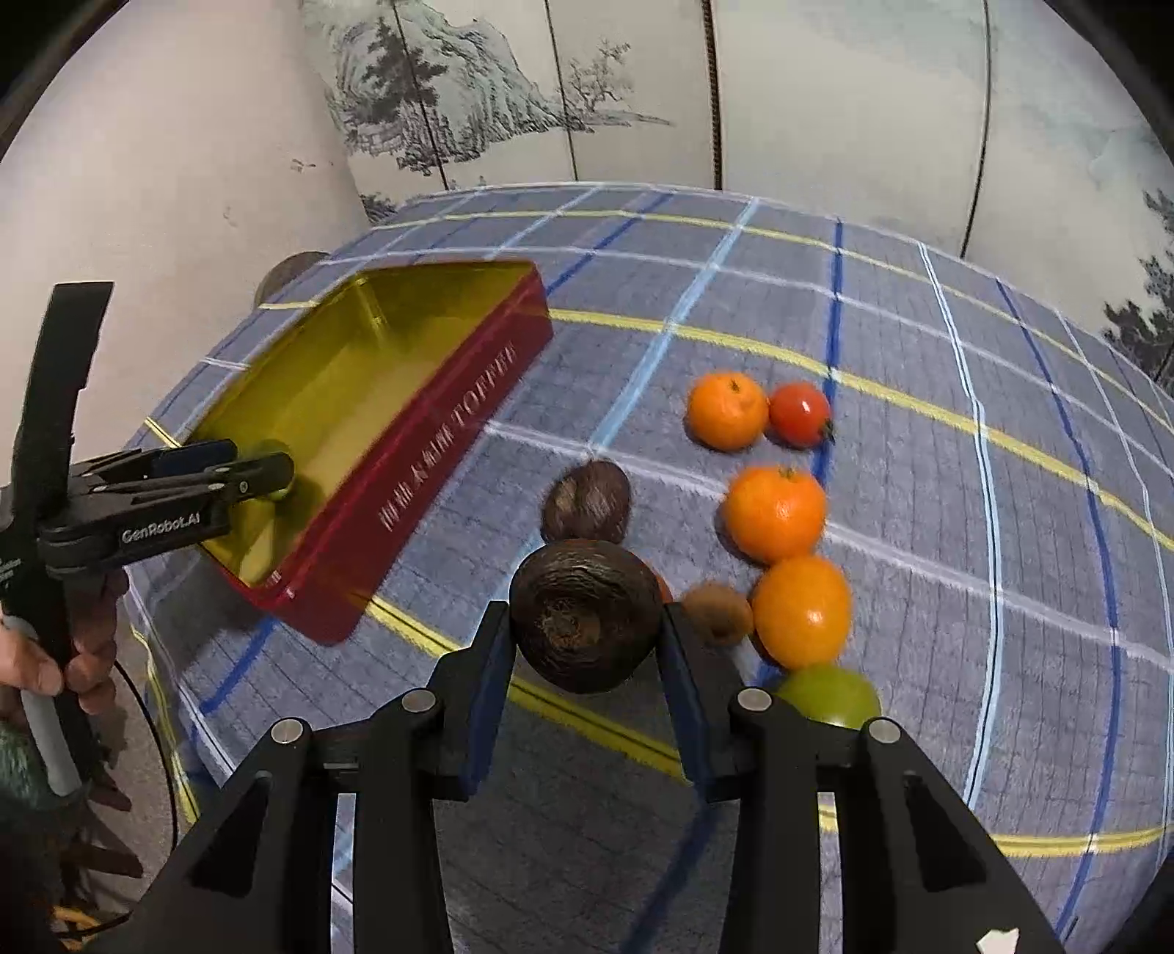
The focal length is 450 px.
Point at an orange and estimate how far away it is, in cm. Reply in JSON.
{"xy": [800, 601], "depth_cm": 12.8}
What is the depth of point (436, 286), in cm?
29.0
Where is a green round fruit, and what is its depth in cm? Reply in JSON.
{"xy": [829, 693], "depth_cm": 10.7}
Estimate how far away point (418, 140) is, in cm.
105.8
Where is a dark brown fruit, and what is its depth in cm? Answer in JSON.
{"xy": [585, 601], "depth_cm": 10.4}
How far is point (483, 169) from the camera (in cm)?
109.1
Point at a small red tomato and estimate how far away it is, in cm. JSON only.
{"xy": [800, 412], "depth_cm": 18.3}
